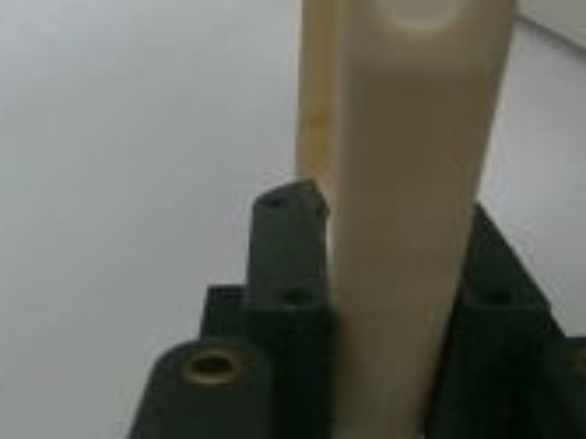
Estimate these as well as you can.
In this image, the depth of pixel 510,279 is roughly 8.6 cm.
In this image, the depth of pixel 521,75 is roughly 27.2 cm.
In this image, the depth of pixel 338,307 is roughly 8.0 cm.
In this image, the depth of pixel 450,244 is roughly 7.2 cm.
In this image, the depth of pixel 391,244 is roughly 7.2 cm.
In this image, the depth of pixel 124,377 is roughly 19.4 cm.
